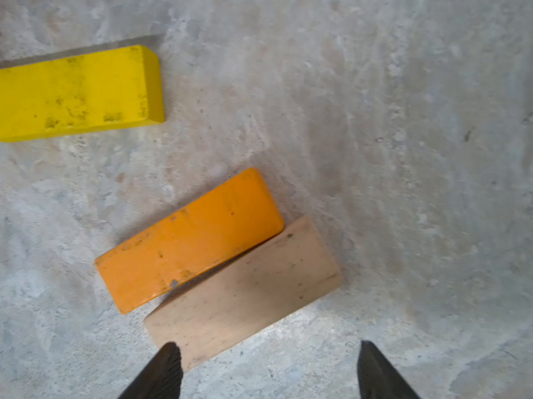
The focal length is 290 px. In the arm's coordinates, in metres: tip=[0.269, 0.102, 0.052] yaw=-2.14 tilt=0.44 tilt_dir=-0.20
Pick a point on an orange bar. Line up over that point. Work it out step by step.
Orange bar: at (189, 239)
Spot straight below the gripper: (277, 313)
Gap right in the picture ≈ -0.040 m
Gap up in the picture ≈ 0.029 m
Picture right, in the arm's axes = (cos(yaw), sin(yaw)) = (cos(-2.14), sin(-2.14)) = (-0.539, -0.842)
Picture up, in the arm's axes = (-sin(yaw), cos(yaw)) = (0.842, -0.539)
Move = gap right × picture right + gap up × picture up = -0.040 × (-0.539, -0.842) + 0.029 × (0.842, -0.539) = (0.046, 0.018) m
Target = tip + move = (0.269, 0.102) + (0.046, 0.018) = (0.315, 0.120) m
Distance to move = √(0.046² + 0.018²) = 0.049 m
Lined up before moving (within 0.02 m)? 0.049 ≥ 0.02, so no
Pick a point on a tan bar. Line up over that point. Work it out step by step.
Tan bar: at (244, 292)
Spot straight below the gripper: (277, 313)
Gap right in the picture ≈ -0.015 m
Gap up in the picture ≈ 0.008 m
Picture right, in the arm's axes = (cos(yaw), sin(yaw)) = (cos(-2.14), sin(-2.14)) = (-0.539, -0.842)
Picture up, in the arm's axes = (-sin(yaw), cos(yaw)) = (0.842, -0.539)
Move = gap right × picture right + gap up × picture up = -0.015 × (-0.539, -0.842) + 0.008 × (0.842, -0.539) = (0.015, 0.008) m
Target = tip + move = (0.269, 0.102) + (0.015, 0.008) = (0.284, 0.110) m
Distance to move = √(0.015² + 0.008²) = 0.017 m
Lined up before moving (within 0.02 m)? 0.017 < 0.02, so yes
